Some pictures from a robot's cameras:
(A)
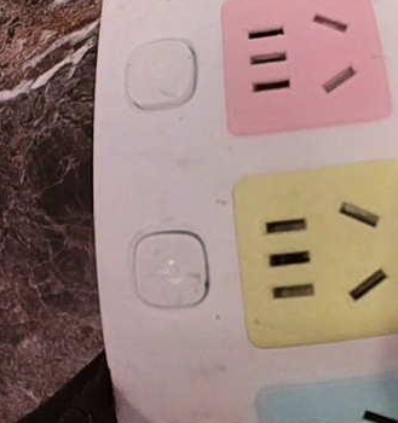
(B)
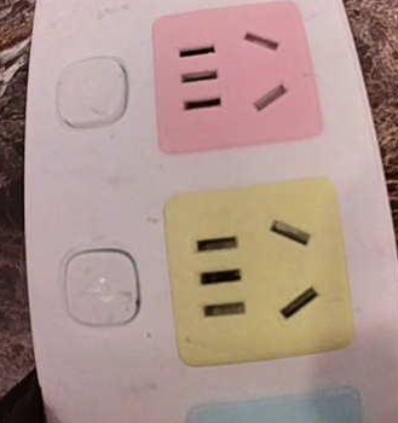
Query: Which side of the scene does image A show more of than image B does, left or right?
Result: Left
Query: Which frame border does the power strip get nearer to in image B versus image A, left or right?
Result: Left
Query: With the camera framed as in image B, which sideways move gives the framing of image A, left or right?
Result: Left
